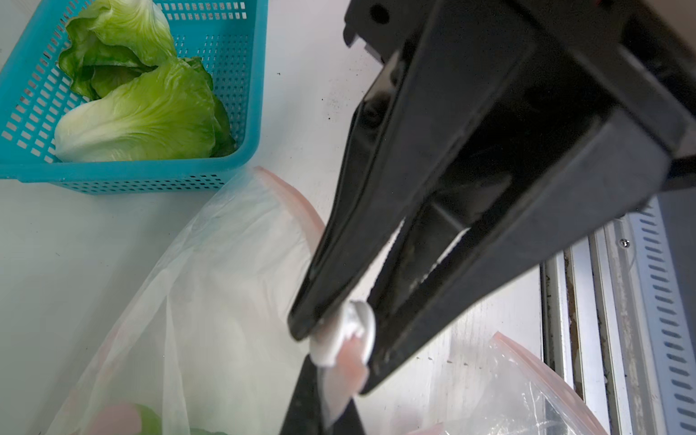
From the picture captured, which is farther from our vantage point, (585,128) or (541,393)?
(541,393)

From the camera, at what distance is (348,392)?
3.00 inches

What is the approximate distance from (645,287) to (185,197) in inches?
20.79

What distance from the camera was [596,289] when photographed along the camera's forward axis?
14.39 inches

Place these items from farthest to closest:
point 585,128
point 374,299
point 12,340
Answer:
point 12,340 > point 374,299 > point 585,128

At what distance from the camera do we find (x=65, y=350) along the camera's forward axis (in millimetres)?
283

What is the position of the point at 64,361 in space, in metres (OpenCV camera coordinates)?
(-0.273, 0.129, 0.279)

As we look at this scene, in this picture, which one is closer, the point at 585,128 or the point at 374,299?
the point at 585,128

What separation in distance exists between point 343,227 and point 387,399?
0.272 metres

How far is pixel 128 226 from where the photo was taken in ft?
1.089

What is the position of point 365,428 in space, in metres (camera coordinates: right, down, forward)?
(0.014, 0.177, 0.290)

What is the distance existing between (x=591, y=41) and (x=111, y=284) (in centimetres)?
40.0

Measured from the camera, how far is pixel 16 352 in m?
0.277

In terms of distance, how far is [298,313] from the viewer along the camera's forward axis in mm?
89

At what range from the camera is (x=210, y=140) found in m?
0.302

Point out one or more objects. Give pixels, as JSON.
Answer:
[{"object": "teal basket", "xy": [105, 174]}]

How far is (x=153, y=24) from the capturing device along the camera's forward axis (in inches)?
13.96

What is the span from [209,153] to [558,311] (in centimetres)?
40.0
